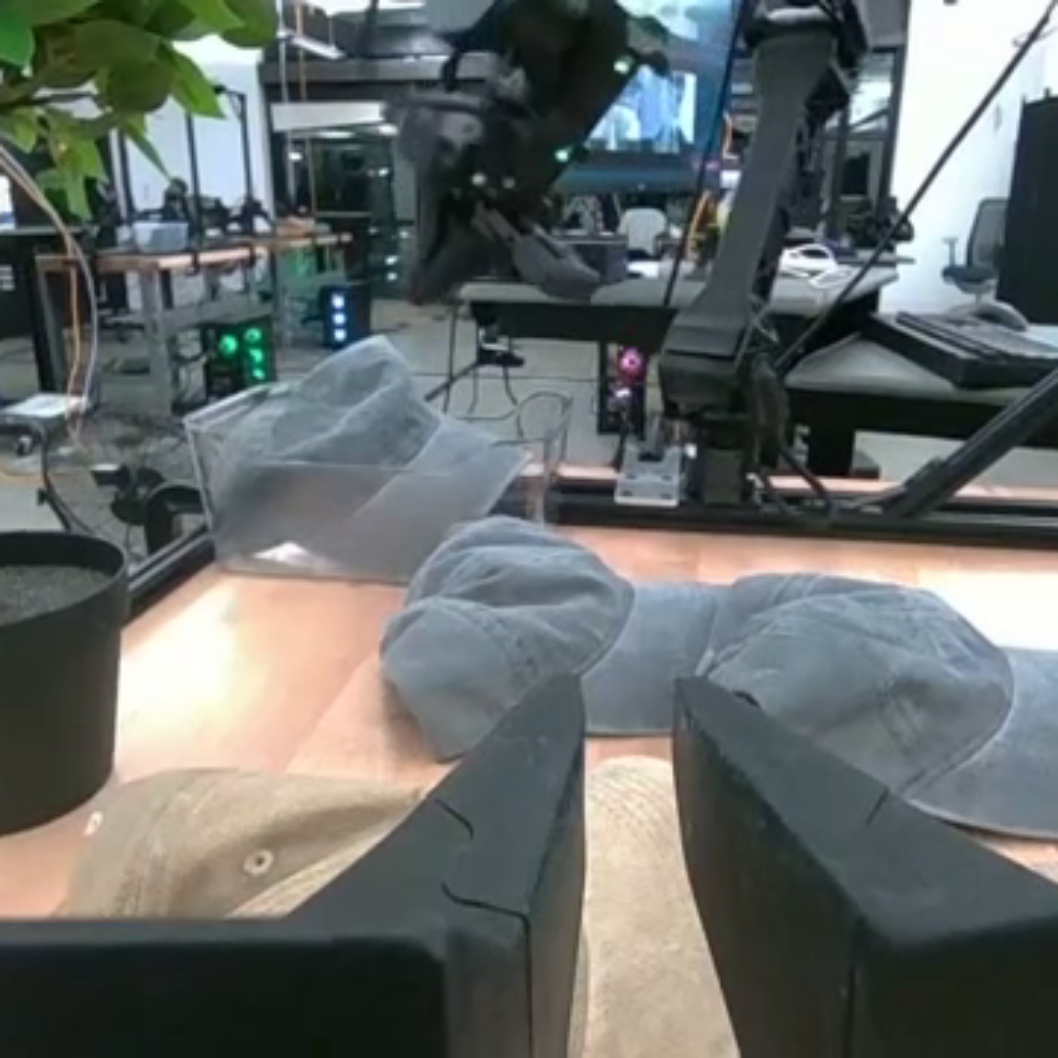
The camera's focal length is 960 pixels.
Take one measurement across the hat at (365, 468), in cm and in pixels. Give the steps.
True span ≈ 19.4 cm
Endpoints: (211, 535), (465, 425)
Span in the image = √((465 − 211)² + (535 − 425)²) = 277 px
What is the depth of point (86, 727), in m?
0.396
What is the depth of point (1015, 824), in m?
0.383
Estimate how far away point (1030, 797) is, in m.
0.385
